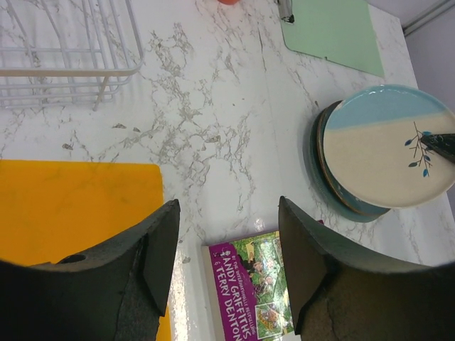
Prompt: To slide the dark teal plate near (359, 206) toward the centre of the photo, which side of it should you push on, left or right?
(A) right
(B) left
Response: (A) right

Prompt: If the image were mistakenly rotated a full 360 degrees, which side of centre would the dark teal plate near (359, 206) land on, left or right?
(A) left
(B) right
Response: (B) right

